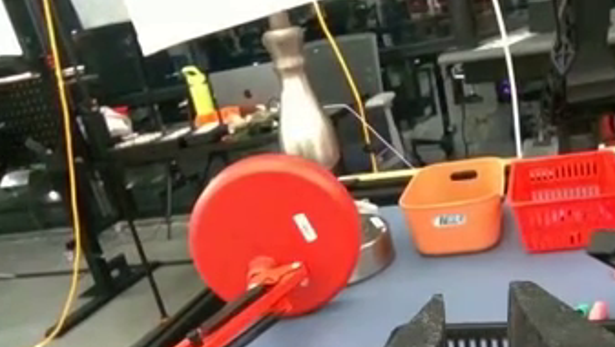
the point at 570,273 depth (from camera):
0.49 m.
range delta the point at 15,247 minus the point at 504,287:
3.45 m.
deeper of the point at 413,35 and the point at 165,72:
The point at 413,35.
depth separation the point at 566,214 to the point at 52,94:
1.70 m.
